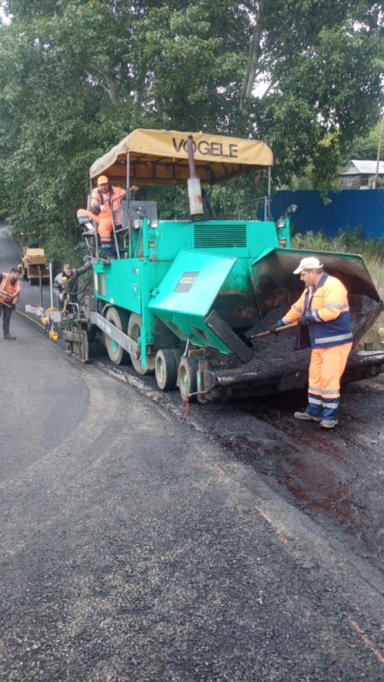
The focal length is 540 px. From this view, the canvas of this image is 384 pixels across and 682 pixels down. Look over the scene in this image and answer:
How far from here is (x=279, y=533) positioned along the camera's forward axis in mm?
3148

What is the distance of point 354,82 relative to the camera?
36.1 feet

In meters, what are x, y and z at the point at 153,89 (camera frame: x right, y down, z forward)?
(-0.85, -5.50, 11.90)

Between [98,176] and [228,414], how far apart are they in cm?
435

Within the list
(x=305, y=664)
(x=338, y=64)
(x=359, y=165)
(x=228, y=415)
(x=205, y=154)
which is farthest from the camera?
(x=359, y=165)

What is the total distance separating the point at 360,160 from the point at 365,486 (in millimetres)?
34109

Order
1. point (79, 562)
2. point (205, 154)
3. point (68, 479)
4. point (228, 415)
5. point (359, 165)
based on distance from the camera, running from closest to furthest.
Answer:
point (79, 562), point (68, 479), point (228, 415), point (205, 154), point (359, 165)

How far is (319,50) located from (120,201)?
643 cm

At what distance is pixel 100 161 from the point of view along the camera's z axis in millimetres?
7488

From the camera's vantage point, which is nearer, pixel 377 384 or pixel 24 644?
pixel 24 644

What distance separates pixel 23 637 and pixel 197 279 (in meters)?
3.51

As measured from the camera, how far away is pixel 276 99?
11617 mm

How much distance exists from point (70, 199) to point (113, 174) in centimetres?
552

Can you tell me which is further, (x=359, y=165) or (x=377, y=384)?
(x=359, y=165)

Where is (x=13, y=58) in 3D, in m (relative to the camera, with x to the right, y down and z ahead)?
(-3.83, -6.09, 11.70)

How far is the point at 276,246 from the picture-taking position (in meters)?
6.24

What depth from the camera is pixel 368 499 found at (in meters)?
3.55

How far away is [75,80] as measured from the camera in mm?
12258

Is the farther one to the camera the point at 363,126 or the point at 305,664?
the point at 363,126

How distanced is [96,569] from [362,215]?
15.4 meters

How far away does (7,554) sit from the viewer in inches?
119

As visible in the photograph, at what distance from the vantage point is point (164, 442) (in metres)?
4.71

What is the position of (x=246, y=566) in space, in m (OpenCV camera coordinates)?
(0.28, 1.18, 2.84)
